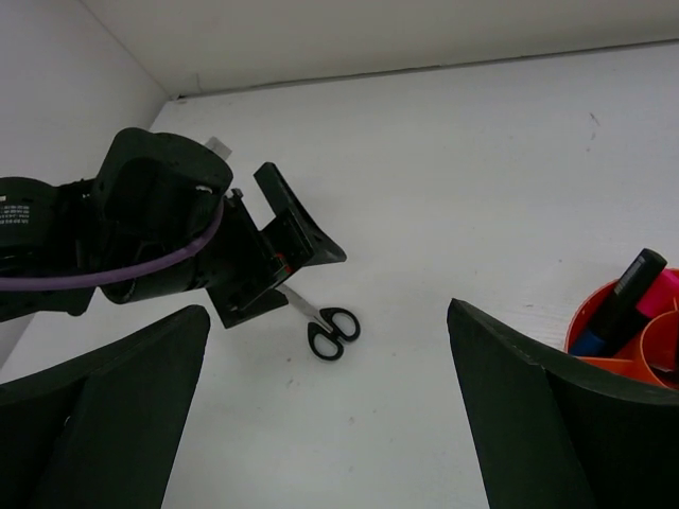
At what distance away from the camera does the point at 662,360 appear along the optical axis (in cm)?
30.9

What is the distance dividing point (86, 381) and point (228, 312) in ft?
1.079

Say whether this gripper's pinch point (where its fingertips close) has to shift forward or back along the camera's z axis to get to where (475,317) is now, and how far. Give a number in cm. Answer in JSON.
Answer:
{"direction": "back", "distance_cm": 2.7}

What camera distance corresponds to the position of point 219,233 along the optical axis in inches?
13.16

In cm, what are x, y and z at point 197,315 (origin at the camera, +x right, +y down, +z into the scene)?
(-4.8, 2.0, 14.1)

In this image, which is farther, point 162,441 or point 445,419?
point 445,419

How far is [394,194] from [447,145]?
0.102 metres

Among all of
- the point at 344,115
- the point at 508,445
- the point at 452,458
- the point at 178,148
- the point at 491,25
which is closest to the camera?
the point at 508,445

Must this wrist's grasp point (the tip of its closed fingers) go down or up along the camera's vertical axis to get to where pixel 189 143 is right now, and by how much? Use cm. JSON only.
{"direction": "up", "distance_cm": 9.2}

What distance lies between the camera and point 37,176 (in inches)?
29.14

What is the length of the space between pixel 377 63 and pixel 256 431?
595 mm

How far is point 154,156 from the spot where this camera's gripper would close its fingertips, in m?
0.158

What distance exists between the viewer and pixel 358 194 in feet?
1.937

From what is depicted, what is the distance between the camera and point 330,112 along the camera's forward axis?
700mm

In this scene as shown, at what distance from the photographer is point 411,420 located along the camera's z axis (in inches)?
16.59

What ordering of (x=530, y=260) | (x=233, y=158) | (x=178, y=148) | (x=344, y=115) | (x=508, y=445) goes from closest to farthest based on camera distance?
1. (x=508, y=445)
2. (x=178, y=148)
3. (x=530, y=260)
4. (x=344, y=115)
5. (x=233, y=158)

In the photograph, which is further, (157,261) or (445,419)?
(445,419)

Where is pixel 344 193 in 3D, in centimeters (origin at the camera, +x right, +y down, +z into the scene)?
(0.4, -9.1, 60.1)

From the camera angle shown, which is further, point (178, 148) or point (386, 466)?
point (386, 466)

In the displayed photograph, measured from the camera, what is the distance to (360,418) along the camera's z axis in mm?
440

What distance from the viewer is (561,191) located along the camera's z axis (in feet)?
1.581

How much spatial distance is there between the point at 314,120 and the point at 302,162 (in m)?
0.092

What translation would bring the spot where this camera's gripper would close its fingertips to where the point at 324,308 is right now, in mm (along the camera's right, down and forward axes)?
(-16, 44, 373)

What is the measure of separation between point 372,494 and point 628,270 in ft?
0.984

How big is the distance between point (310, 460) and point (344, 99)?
1.803 ft

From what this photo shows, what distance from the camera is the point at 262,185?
375 mm

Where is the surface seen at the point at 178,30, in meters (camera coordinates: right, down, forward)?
(-0.302, -0.422, 0.770)
